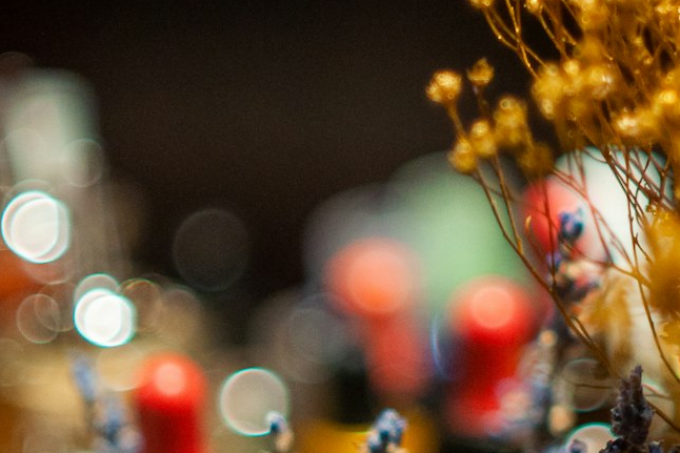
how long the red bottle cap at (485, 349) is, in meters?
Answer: 0.043 metres
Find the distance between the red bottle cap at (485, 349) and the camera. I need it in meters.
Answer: 0.602 metres
